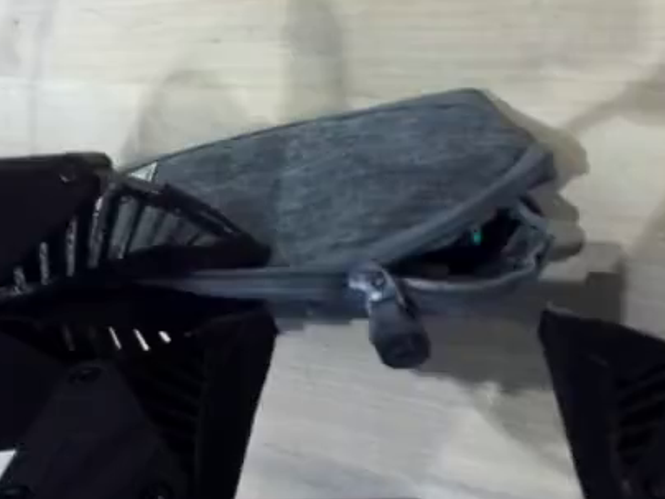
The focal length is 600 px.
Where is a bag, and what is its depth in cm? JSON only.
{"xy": [382, 191], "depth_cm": 19.8}
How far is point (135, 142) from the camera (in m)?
0.319
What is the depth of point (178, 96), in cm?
30.4
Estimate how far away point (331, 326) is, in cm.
29.8
